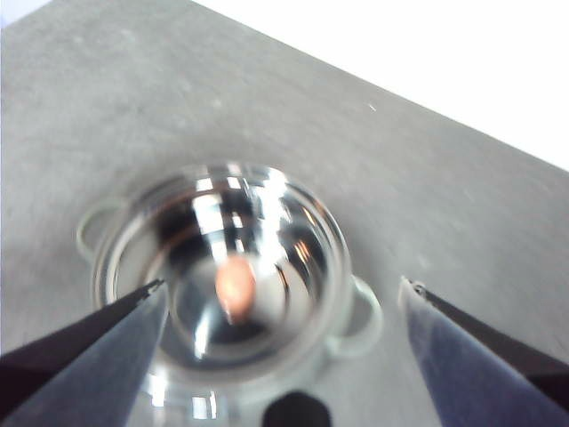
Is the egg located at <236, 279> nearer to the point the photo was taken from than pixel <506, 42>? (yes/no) yes
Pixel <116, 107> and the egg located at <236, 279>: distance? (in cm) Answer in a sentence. The distance from pixel <116, 107> to the egg located at <236, 279> is 39.6 cm.
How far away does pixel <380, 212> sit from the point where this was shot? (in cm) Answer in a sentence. From where the picture was taken, pixel <380, 212> is about 56.5 cm away.
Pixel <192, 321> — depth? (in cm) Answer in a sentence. In camera coordinates, pixel <192, 321> has a depth of 45.1 cm.
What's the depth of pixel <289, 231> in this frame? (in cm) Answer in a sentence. The camera's distance to pixel <289, 231> comes out to 43.2 cm.
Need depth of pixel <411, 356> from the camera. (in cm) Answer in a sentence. Pixel <411, 356> sits 46.7 cm from the camera.
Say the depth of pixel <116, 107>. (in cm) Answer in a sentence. The camera sees pixel <116, 107> at a depth of 63.3 cm.
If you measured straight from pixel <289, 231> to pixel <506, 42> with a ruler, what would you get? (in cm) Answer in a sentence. A straight line from pixel <289, 231> to pixel <506, 42> would be 40.2 cm long.
